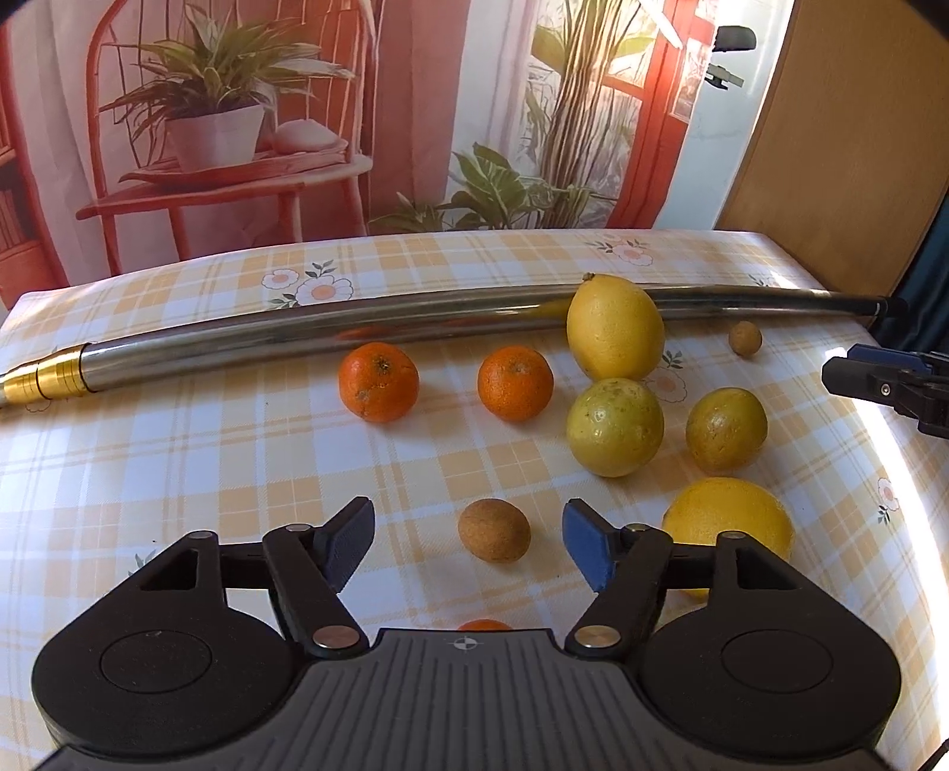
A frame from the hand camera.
More than 5 centimetres wide: is that true of the rough matte skin? True or false? Answer: False
What's the distance to the rough matte skin from the camera position? No need to be exact. Write numbers in words. Answer: Sixteen centimetres
Please report the distance between the lens and the yellow-and-white checked tablecloth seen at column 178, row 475. No need to be exact. Write numbers in words. Answer: Eighteen centimetres
